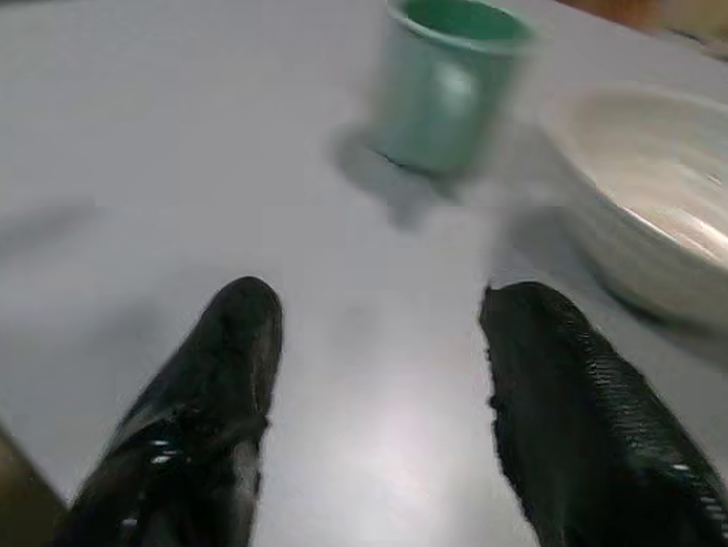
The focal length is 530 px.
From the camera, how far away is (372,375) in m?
0.206

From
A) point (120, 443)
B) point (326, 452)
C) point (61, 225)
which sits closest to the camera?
point (120, 443)

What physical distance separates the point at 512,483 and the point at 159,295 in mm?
169

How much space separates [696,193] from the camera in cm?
29.2

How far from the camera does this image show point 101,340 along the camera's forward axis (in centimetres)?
19.6

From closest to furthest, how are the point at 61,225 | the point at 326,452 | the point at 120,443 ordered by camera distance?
the point at 120,443
the point at 326,452
the point at 61,225

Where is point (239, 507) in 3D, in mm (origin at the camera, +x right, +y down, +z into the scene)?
(-17, 31, 70)

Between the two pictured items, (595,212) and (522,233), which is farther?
(522,233)

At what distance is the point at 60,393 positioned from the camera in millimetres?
178

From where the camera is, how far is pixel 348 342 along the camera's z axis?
0.704ft

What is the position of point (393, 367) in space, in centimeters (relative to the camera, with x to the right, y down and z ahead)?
(1.1, 3.7, 21.1)

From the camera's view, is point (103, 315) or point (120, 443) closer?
point (120, 443)

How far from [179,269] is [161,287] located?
0.49 inches

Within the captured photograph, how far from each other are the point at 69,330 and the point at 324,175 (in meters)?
0.149

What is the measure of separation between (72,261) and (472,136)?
0.213m

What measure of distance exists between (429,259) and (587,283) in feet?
0.259

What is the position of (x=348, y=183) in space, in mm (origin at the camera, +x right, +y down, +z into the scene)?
(-9, -49, 289)

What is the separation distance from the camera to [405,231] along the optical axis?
27.0 cm

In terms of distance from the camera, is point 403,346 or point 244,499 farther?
point 403,346

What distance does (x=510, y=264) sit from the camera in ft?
0.872

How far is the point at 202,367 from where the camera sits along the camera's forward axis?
6.9 cm

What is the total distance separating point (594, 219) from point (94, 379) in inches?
7.85

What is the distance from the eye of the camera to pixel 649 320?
0.256 meters
